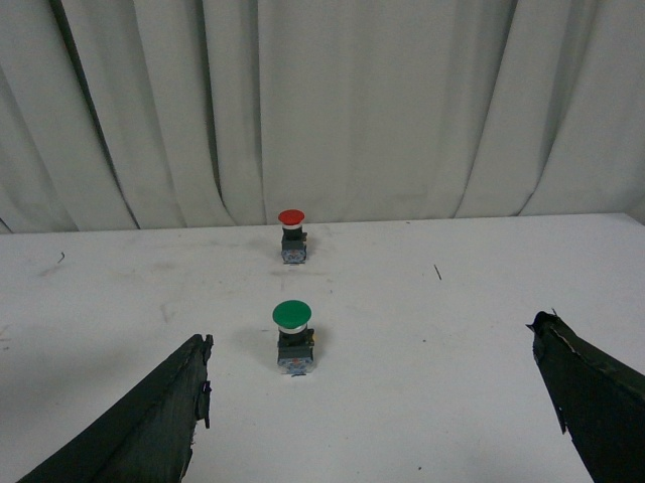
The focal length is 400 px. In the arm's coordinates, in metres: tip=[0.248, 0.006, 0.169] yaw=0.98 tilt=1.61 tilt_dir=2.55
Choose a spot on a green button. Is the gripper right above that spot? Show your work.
Green button: pixel (293, 337)
Where the gripper would land: below the picture
Gap right in the picture ~ -0.044 m
Gap up in the picture ~ 0.229 m
Picture right, in the arm's axes = (cos(yaw), sin(yaw)) = (cos(0.98), sin(0.98)) = (0.557, 0.830)
Picture up, in the arm's axes = (-sin(yaw), cos(yaw)) = (-0.830, 0.557)
Move = gap right * picture right + gap up * picture up = -0.044 * (0.557, 0.830) + 0.229 * (-0.830, 0.557) = (-0.215, 0.091) m
Target = tip + move = (0.248, 0.006) + (-0.215, 0.091) = (0.033, 0.097) m
Distance to move = sqrt((-0.215)**2 + 0.091**2) = 0.233 m
Lined up (within 0.02 m)? 0.233 >= 0.02, so no
